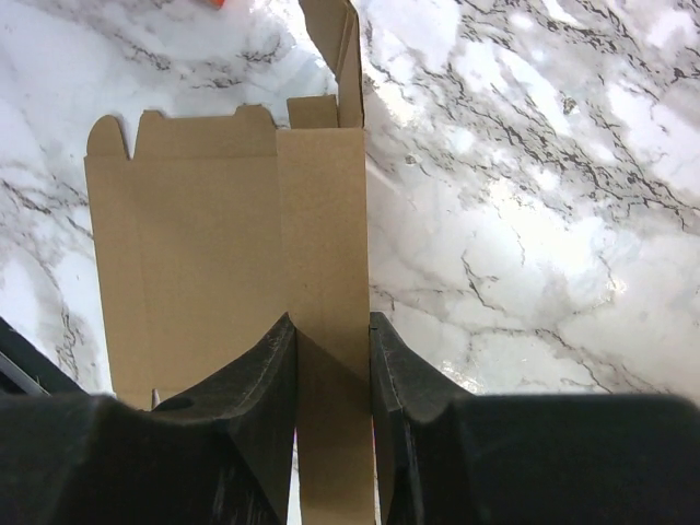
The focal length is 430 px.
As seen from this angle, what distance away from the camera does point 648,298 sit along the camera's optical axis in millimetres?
191

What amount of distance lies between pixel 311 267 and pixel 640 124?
0.512ft

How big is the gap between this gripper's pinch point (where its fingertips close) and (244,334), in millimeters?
86

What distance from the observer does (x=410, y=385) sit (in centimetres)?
8.4

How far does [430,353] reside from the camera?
0.209 metres

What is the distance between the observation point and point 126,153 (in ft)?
0.694

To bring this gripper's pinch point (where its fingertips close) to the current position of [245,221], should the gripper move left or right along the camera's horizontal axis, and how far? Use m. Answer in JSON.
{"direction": "left", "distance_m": 0.046}

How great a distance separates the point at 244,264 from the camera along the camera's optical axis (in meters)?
0.211

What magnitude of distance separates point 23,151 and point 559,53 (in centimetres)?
26.2

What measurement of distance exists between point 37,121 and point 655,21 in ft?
0.941

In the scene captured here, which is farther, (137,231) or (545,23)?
(137,231)

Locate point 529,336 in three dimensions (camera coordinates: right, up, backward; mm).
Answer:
(83, -34, -201)

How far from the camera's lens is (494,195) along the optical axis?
192 mm

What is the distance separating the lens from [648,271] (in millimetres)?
189

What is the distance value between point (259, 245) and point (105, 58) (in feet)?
0.384

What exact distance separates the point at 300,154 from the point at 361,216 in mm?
24

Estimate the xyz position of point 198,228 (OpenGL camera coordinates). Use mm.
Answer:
(-76, 18, -211)

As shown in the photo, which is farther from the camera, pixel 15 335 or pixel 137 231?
pixel 15 335

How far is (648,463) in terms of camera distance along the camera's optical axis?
0.101ft

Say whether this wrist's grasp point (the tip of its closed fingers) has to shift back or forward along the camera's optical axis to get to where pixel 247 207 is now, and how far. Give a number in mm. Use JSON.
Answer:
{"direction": "forward", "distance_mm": 57}

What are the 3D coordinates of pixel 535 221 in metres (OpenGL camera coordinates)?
(0.082, 0.019, -0.191)

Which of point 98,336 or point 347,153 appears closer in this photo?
point 347,153

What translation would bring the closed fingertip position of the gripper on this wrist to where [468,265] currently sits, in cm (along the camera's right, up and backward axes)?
(6.0, 1.9, -5.0)

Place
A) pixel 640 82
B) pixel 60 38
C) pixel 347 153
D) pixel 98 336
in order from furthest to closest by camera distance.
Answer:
pixel 98 336
pixel 60 38
pixel 640 82
pixel 347 153

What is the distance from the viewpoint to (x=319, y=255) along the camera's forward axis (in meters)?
0.121

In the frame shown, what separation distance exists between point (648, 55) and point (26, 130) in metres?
0.292

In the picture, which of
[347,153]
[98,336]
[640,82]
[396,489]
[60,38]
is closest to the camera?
[396,489]
